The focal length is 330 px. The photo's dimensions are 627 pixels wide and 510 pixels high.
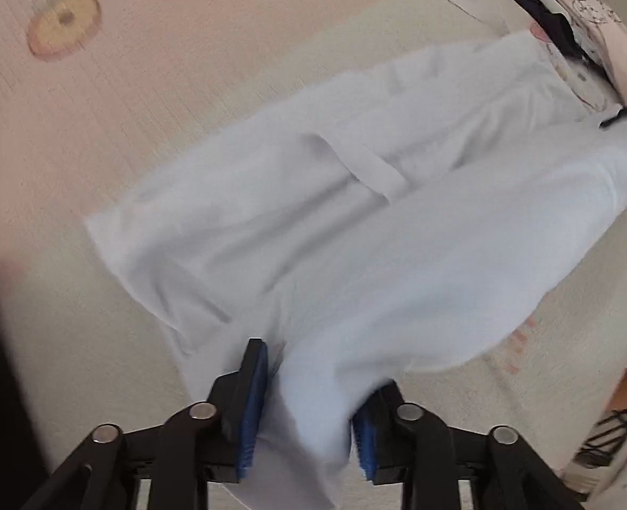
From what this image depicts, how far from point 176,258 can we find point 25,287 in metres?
0.117

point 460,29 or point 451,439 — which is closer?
point 451,439

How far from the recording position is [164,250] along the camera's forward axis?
0.507ft

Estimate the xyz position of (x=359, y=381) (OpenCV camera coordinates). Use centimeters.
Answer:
(1.4, 3.7, 9.2)

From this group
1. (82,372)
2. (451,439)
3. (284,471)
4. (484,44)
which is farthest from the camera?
(484,44)

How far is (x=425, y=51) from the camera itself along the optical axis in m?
0.195

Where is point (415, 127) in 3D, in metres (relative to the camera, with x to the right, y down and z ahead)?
(0.060, -0.075, 0.177)

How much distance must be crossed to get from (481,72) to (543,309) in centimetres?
17.2

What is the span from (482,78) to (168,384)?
284 mm

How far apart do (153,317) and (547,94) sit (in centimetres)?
32.6

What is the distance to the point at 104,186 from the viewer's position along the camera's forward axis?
0.165 m

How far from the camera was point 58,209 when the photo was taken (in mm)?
160

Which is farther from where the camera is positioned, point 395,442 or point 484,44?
point 484,44

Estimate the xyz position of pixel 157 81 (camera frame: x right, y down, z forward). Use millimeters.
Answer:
(-102, -115, 177)

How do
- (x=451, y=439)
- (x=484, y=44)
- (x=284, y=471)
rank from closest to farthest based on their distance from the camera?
(x=451, y=439) → (x=284, y=471) → (x=484, y=44)

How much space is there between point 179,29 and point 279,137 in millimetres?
128

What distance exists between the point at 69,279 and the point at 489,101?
11.55 inches

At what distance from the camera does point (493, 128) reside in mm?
181

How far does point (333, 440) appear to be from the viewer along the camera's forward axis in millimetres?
87

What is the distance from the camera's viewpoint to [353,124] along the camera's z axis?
0.176 m

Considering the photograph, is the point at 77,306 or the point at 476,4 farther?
the point at 476,4

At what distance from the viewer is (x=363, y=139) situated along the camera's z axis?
17.3 centimetres

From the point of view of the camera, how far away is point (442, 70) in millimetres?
192
